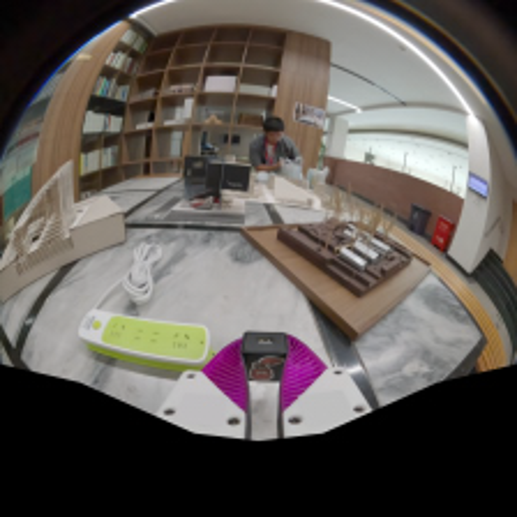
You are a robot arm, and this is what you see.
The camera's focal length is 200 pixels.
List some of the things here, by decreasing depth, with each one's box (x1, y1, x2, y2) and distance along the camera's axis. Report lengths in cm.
black trash bin: [409, 203, 432, 235], 325.5 cm
book: [182, 97, 194, 120], 203.1 cm
white architectural model: [268, 175, 321, 208], 114.2 cm
black box: [185, 155, 215, 198], 77.2 cm
black box: [222, 164, 252, 192], 67.3 cm
brown architectural model: [277, 219, 413, 298], 45.0 cm
wooden board: [242, 224, 429, 339], 33.7 cm
green white power strip: [78, 309, 215, 372], 21.4 cm

